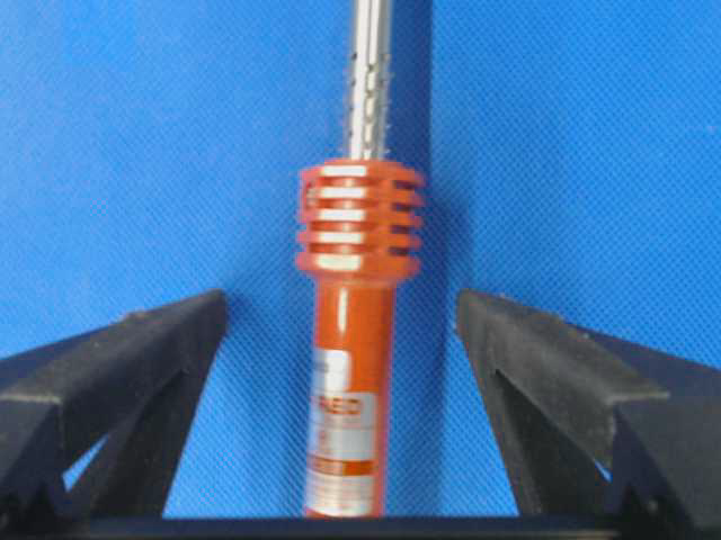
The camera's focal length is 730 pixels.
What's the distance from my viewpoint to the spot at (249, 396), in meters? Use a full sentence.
The spot at (249, 396) lies at roughly 0.161 m from the camera.

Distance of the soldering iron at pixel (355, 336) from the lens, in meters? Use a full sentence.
The distance between the lens and the soldering iron at pixel (355, 336) is 0.147 m.

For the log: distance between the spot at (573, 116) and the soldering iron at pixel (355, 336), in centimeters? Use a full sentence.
The real-world distance between the spot at (573, 116) and the soldering iron at pixel (355, 336) is approximately 6.6 cm.

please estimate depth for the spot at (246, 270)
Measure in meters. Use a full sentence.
The depth of the spot at (246, 270) is 0.161 m.

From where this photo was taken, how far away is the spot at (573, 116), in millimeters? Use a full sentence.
The spot at (573, 116) sits 156 mm from the camera.

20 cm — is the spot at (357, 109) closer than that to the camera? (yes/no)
yes

